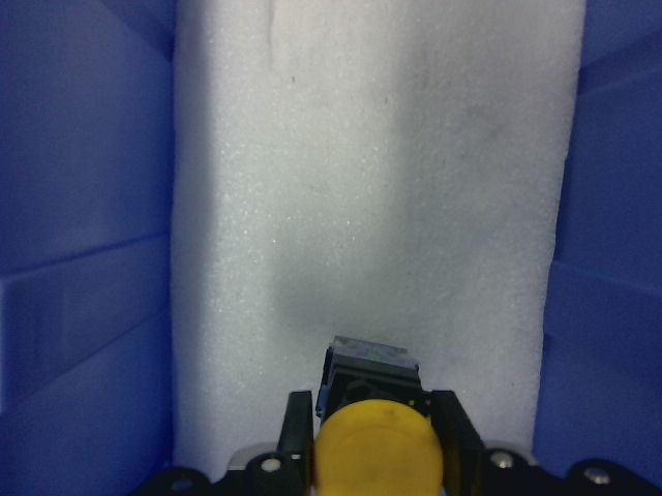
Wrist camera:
the surface at (314, 247) or the surface at (348, 416) farther away: surface at (314, 247)
distance camera to the surface at (252, 164) (cm): 20
the surface at (171, 364) observed depth (cm): 21
